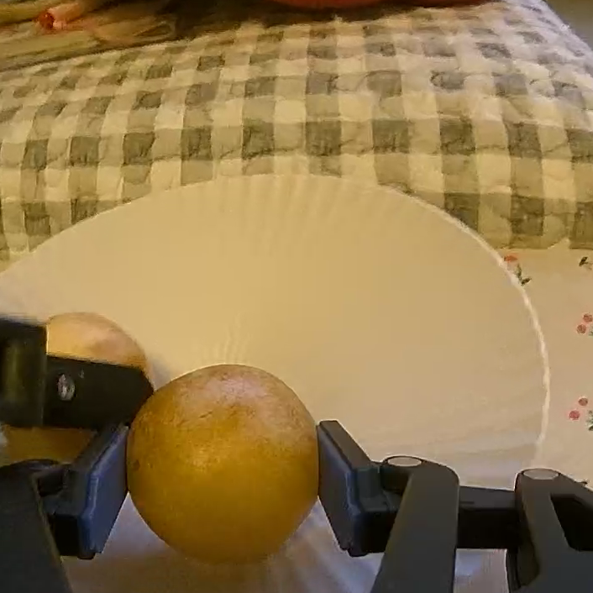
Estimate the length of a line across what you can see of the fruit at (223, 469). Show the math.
Real size ≈ 4.4 cm
Opposite edges: (223, 364), (223, 563)
Size in pixels = 563 − 364 = 199 px
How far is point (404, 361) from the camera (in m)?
0.195
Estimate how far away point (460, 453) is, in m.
0.154
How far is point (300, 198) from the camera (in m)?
0.249
